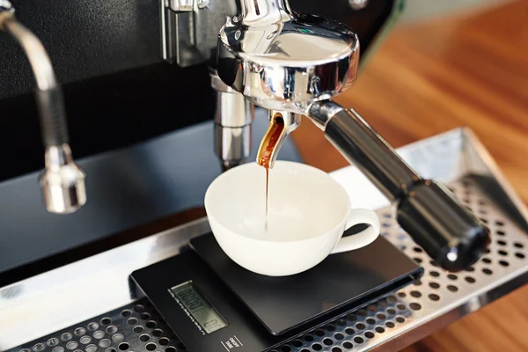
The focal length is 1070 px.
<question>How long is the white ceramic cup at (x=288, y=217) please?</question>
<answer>about 11.2 cm</answer>
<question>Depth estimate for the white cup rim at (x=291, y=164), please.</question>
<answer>about 70.5 cm</answer>
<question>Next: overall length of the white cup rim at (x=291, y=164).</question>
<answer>about 9.3 cm</answer>
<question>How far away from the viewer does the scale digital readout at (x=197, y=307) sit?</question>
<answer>about 65.8 cm</answer>
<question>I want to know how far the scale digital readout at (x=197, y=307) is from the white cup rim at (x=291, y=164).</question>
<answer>about 11.7 cm</answer>
